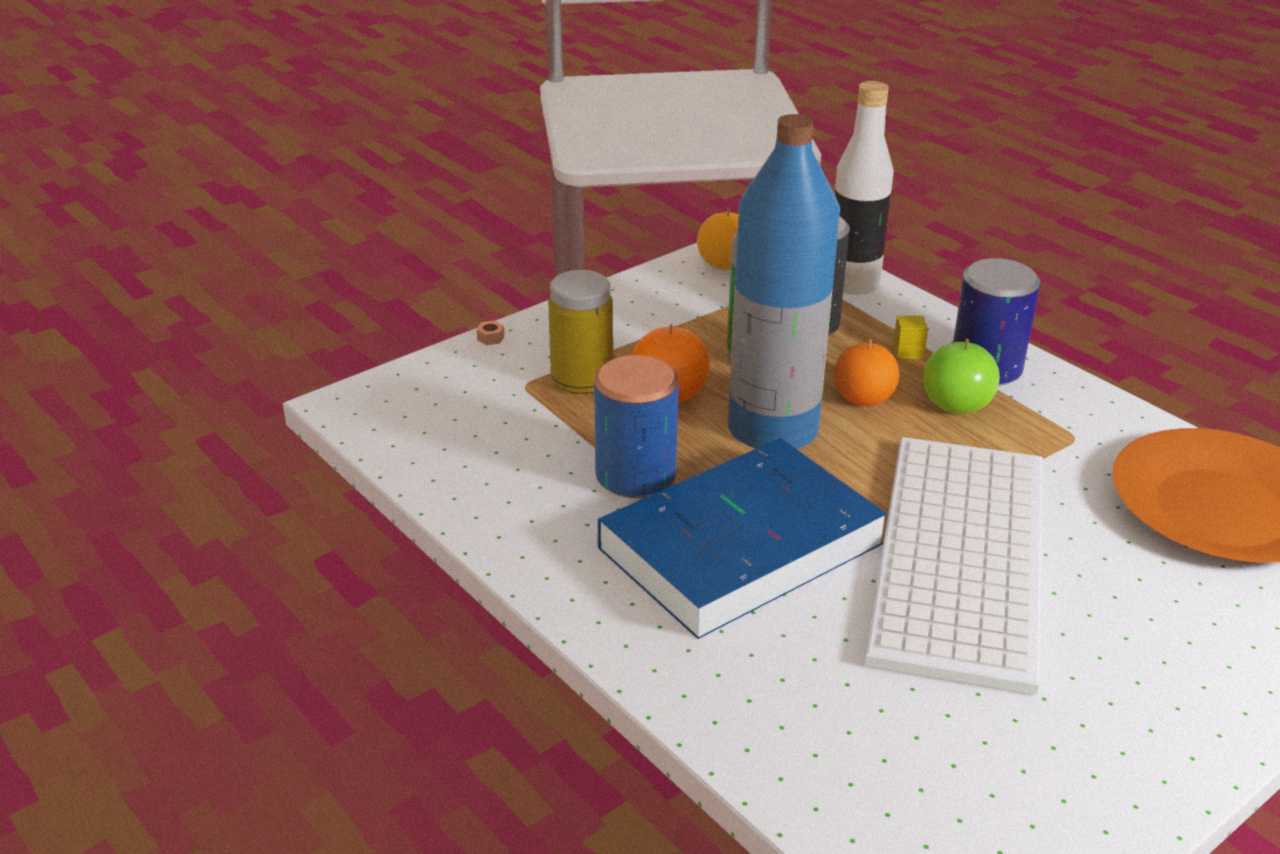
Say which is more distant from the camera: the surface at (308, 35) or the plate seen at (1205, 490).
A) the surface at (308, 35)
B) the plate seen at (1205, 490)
A
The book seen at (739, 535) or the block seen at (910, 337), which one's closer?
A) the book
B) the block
A
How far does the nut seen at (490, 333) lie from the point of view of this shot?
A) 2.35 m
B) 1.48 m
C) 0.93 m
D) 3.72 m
B
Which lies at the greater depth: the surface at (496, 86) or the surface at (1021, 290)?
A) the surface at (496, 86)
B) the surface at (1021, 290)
A
